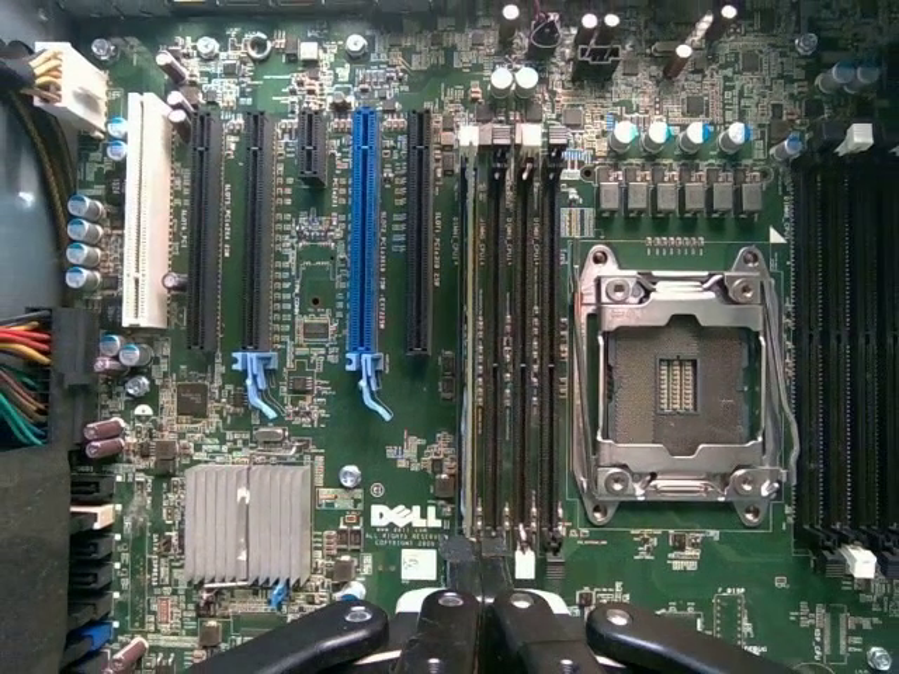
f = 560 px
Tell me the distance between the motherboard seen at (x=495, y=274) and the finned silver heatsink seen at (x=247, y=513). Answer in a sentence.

My estimate is 127 mm.

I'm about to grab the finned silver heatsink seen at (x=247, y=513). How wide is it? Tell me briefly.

45 mm, roughly.

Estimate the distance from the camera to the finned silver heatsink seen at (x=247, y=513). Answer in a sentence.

The camera is 201 mm from the finned silver heatsink seen at (x=247, y=513).

